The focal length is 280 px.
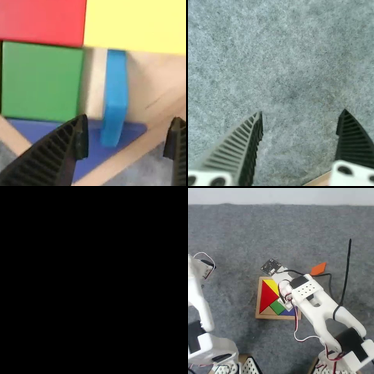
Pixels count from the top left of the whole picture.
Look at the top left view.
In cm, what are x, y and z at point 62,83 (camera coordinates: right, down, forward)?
(-1.4, -0.5, 12.7)

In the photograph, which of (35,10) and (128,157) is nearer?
(35,10)

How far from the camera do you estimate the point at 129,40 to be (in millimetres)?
120

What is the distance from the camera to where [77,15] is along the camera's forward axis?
11.7cm

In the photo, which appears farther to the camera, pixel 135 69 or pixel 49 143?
pixel 135 69

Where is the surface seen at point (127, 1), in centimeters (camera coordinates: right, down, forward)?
(1.5, -3.9, 11.5)

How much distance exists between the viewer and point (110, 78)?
4.50 inches

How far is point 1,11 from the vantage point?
0.384 ft

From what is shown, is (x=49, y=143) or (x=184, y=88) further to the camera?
(x=184, y=88)

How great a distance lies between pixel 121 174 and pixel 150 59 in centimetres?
6.6

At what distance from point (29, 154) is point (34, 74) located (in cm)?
4.0

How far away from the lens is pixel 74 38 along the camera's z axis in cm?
12.0

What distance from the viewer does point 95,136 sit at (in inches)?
5.37

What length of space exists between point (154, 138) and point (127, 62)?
40 millimetres

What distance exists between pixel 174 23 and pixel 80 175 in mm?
88

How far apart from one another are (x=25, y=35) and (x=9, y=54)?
11 millimetres

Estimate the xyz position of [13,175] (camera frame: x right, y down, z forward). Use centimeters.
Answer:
(-2.5, 2.6, 9.2)

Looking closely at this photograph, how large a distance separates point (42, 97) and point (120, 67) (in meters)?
0.039

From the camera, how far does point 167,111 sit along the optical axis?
0.446 feet

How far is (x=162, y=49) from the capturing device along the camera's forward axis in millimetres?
121

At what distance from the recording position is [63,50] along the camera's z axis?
122 millimetres
